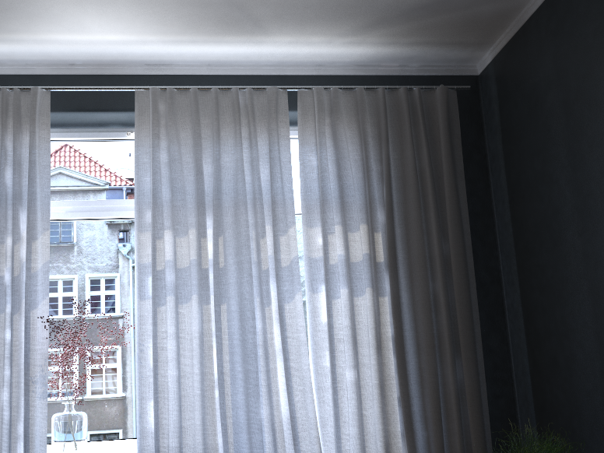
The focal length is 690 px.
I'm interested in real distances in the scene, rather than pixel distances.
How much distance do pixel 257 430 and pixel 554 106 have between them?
7.06 feet

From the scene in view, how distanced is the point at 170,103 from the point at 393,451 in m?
2.17

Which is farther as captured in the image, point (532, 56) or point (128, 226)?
point (128, 226)

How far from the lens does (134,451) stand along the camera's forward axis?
3.68 meters

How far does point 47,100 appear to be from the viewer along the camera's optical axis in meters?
3.68

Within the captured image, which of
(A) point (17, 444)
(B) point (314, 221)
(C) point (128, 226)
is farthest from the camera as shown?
(C) point (128, 226)

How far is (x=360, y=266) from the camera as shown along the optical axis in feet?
12.1

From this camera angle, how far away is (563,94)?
3.32 metres

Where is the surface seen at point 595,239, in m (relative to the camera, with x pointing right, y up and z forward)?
(1.30, -0.06, 3.08)

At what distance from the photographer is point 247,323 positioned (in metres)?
3.51

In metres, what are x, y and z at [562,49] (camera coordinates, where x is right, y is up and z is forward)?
(1.23, 0.84, 3.33)

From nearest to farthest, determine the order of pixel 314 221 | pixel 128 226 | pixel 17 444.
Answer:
pixel 17 444 → pixel 314 221 → pixel 128 226

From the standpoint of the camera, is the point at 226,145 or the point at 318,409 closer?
the point at 318,409

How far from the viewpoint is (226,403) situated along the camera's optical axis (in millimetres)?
3400

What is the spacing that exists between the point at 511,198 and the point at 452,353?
94 cm

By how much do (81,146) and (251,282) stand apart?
137 centimetres

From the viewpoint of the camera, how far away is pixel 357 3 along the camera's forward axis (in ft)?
11.5

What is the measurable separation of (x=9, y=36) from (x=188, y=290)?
161cm

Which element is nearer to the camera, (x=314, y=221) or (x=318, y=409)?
(x=318, y=409)

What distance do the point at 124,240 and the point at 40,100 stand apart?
34.8 inches

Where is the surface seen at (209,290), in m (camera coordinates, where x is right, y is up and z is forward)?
(-0.47, -0.33, 3.53)

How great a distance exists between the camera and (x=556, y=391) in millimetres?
3421

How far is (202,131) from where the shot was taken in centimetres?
377
